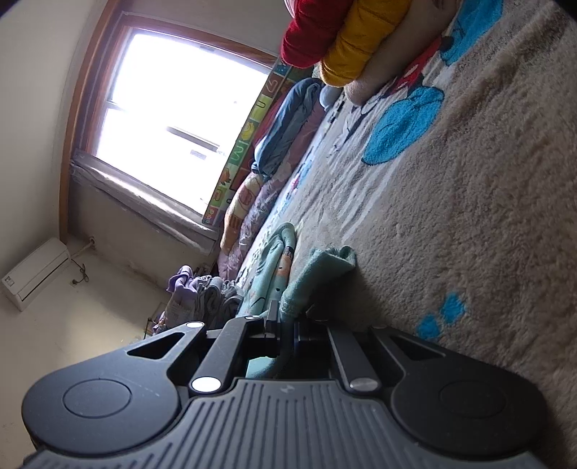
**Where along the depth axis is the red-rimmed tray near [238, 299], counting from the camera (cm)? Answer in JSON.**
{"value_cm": null}

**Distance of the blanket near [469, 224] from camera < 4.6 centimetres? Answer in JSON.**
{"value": false}

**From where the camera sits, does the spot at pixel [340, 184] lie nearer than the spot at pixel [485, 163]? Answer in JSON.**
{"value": false}

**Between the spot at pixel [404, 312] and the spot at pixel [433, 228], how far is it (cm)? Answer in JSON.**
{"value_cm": 3.5}

